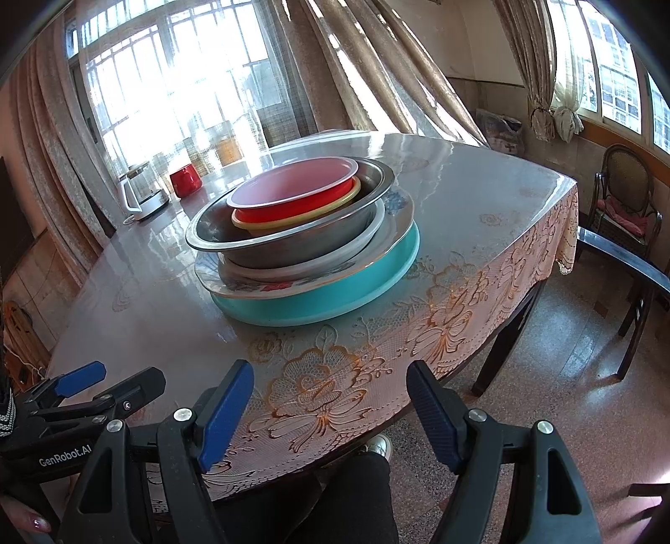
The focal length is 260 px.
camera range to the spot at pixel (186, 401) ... 15.3 cm
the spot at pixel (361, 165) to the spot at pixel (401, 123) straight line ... 106.5 cm
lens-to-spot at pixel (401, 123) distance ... 97.2 cm
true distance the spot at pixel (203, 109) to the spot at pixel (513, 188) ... 125.8 cm
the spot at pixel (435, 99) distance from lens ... 103.2 cm
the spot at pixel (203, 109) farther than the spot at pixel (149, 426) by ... 80.5 cm
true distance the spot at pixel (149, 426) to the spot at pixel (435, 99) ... 161.5 cm
